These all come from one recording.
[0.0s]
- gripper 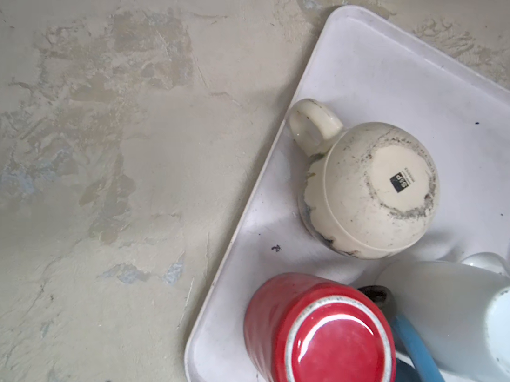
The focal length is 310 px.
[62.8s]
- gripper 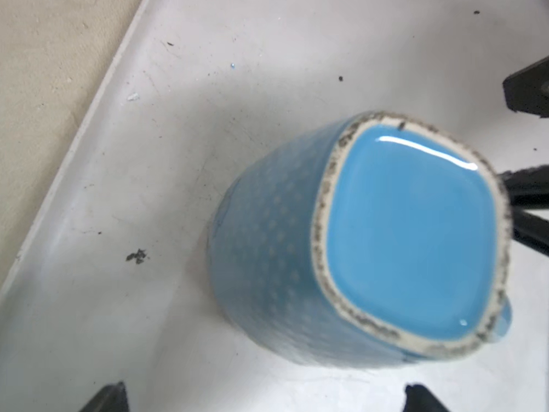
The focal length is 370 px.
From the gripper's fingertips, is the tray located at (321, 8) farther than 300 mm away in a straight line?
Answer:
nope
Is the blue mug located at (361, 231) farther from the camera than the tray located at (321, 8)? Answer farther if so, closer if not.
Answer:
closer
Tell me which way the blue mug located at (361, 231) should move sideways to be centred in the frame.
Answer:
left
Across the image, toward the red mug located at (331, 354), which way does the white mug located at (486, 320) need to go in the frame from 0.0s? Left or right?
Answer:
left
